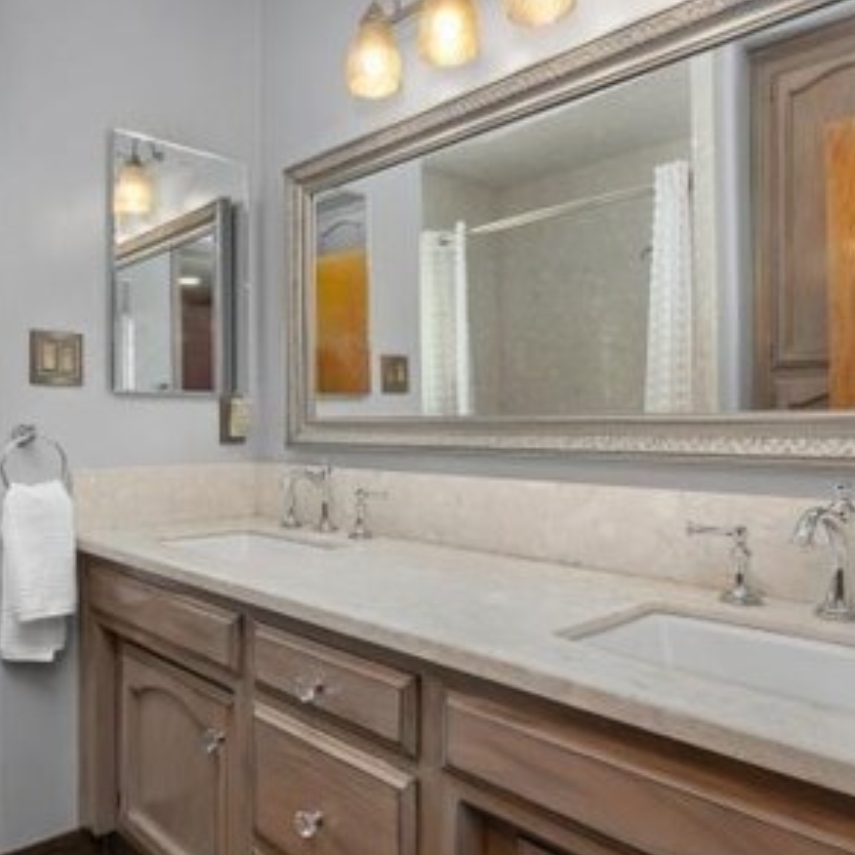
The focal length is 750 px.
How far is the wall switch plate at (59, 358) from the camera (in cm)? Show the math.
Opposite edges: (56, 329), (56, 387)
Real span ≈ 14.5 cm
Span in the image = 387 - 329 = 58 px
Depth = focal length · real span / span in the image = 750 · 14.5 / 58 = 187.5 cm
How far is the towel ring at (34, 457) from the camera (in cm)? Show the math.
Opposite edges: (0, 462), (69, 462)
Real span ≈ 17.3 cm
Span in the image = 69 - 0 = 69 px
Depth = focal length · real span / span in the image = 750 · 17.3 / 69 = 188.0 cm
